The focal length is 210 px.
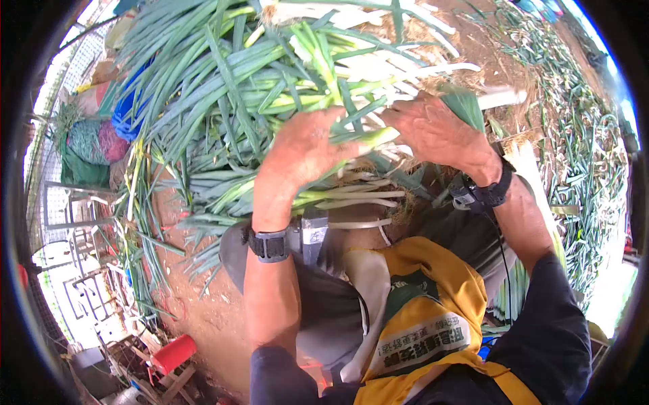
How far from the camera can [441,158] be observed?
0.739 ft

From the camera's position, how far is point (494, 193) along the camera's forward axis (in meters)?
0.203

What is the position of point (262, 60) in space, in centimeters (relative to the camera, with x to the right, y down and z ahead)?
(-15.9, -34.7, 39.9)

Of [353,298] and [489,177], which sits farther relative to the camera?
[353,298]

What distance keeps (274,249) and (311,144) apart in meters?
0.116

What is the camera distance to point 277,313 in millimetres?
224

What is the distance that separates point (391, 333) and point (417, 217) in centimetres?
45.8

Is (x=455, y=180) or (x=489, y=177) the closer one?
(x=489, y=177)

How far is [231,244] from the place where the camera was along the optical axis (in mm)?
265

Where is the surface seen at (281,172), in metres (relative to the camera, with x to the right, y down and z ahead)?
(-0.044, -0.030, 0.194)

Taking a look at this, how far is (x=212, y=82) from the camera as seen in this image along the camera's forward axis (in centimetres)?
40.6

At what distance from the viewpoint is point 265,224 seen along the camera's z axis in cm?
20.4

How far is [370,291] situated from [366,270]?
44 mm

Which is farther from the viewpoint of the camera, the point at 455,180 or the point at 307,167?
the point at 455,180

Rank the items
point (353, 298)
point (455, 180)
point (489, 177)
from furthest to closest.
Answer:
point (353, 298)
point (455, 180)
point (489, 177)

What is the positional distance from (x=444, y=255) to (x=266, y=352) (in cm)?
37.3

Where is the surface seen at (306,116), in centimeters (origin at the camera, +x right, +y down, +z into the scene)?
(-2.6, -10.3, 23.1)

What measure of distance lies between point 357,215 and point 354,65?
50.0 cm

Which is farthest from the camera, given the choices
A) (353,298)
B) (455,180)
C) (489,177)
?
(353,298)

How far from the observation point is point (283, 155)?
7.95 inches

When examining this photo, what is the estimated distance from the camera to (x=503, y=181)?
194 mm

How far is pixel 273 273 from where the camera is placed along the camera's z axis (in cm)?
22.2

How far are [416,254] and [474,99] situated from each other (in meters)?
0.352
